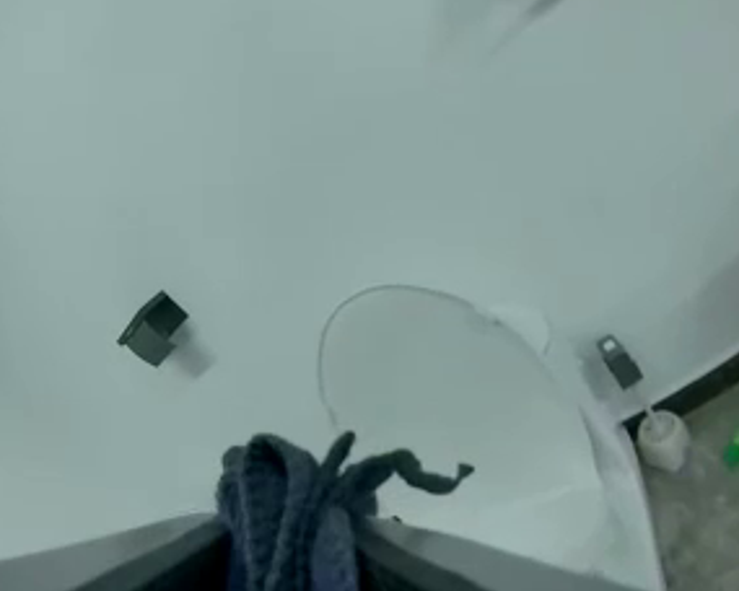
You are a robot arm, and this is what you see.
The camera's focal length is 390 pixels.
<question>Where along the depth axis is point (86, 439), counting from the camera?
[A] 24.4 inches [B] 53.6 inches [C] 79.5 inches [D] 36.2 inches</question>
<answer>[B] 53.6 inches</answer>
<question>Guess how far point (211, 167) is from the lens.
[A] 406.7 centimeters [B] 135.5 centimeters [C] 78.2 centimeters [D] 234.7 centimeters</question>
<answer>[C] 78.2 centimeters</answer>
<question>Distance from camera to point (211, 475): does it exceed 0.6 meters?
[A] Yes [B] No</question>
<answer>[A] Yes</answer>
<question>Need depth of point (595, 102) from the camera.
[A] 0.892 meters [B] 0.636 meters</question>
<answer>[B] 0.636 meters</answer>
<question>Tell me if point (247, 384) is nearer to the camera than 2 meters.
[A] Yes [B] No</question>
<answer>[A] Yes</answer>
